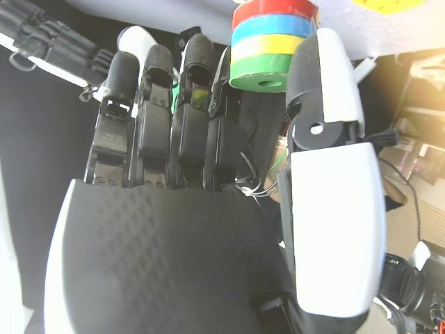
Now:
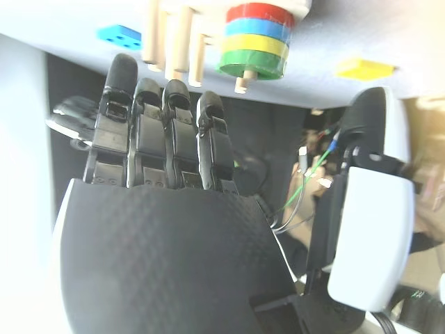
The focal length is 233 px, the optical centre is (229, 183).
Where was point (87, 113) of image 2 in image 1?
[29, 20]
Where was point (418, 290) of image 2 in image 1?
[396, 256]
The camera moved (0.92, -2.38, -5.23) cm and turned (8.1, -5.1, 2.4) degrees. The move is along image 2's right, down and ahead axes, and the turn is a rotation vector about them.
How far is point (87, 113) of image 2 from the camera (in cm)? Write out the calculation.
Same point in image 1: (29, 20)
Lens distortion: too large to triangulate
Depth ≈ 29.2 cm
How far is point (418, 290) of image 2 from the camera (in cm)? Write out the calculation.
Same point in image 1: (396, 256)
Lens distortion: too large to triangulate
Depth ≈ 56.2 cm
